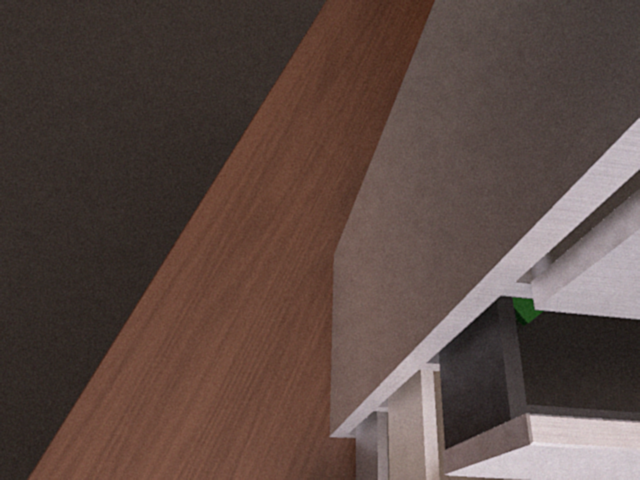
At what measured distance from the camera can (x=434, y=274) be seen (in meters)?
0.302

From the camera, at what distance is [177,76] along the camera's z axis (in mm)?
1737

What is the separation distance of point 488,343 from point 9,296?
1341 mm

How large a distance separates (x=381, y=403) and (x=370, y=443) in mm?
62

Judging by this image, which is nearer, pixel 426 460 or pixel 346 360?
pixel 426 460

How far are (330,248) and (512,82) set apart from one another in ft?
1.426

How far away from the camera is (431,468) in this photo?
13.87 inches

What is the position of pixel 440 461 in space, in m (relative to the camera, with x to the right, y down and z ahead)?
(0.088, 0.162, 0.434)

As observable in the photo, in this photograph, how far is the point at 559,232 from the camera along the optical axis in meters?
0.205

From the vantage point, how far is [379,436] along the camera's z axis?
0.472 metres

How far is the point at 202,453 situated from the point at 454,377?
304 millimetres

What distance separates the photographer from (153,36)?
1.795 m

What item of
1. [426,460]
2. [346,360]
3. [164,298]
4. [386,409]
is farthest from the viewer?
[164,298]

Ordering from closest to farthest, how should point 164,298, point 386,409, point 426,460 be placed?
point 426,460 → point 386,409 → point 164,298

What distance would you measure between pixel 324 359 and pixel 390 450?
0.571 ft

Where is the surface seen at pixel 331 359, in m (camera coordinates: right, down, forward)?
(0.012, 0.120, 0.596)

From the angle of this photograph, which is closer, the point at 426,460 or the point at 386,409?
the point at 426,460

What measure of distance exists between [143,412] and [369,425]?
0.209 m

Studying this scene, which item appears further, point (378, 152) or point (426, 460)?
point (378, 152)

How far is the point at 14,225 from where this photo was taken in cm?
144.3

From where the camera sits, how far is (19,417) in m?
1.245

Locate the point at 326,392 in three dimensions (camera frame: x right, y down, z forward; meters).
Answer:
(0.006, 0.149, 0.580)

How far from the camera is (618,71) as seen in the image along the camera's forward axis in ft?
0.534
